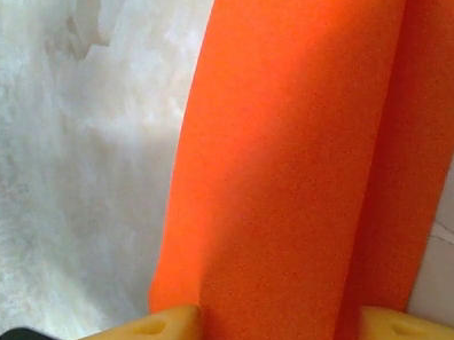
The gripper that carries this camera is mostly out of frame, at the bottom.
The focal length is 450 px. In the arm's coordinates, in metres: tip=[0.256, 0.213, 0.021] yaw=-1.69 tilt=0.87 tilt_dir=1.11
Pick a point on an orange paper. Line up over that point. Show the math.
Orange paper: at (311, 119)
Where the gripper would land: (283, 328)
Gap right in the image: about 0.006 m
Gap up in the image: about 0.044 m
Image right, in the arm's axes = (cos(yaw), sin(yaw)) = (cos(-1.69), sin(-1.69)) = (-0.119, -0.993)
Image up, in the arm's axes = (-sin(yaw), cos(yaw)) = (0.993, -0.119)
Move = gap right * image right + gap up * image up = 0.006 * (-0.119, -0.993) + 0.044 * (0.993, -0.119) = (0.043, -0.011) m
Target = tip + move = (0.256, 0.213) + (0.043, -0.011) = (0.299, 0.202) m
Length of the move = sqrt(0.043^2 + (-0.011)^2) = 0.044 m
Lined up before the move (within 0.02 m)? 0.044 >= 0.02, so no
